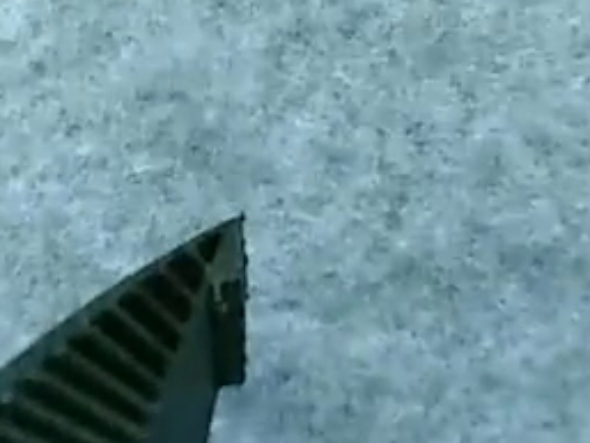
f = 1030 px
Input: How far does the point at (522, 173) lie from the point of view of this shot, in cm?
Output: 12.6
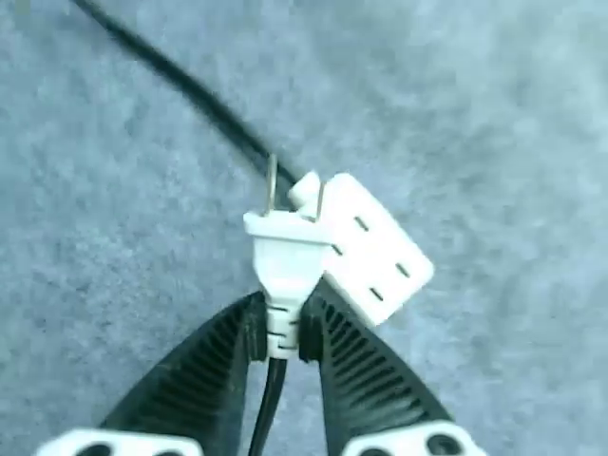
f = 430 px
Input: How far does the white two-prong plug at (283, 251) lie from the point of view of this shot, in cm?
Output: 12.3
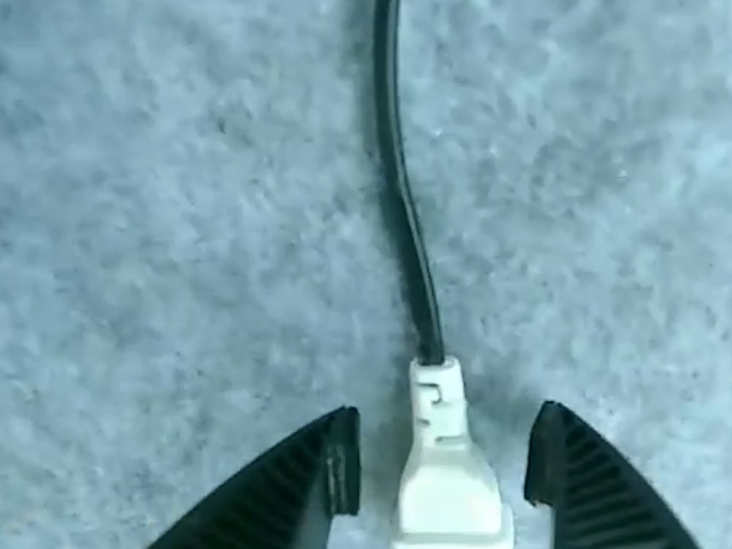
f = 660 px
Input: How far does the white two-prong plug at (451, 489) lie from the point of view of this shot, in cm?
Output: 12.2
